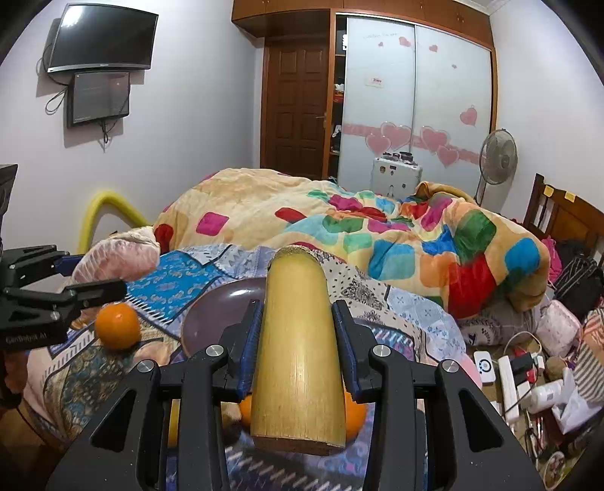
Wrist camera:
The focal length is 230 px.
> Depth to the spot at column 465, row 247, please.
530 millimetres
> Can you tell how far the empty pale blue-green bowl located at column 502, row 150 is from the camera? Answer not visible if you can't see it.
not visible
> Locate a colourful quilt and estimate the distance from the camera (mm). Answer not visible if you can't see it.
column 377, row 234, 610 millimetres
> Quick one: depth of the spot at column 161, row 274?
372 millimetres
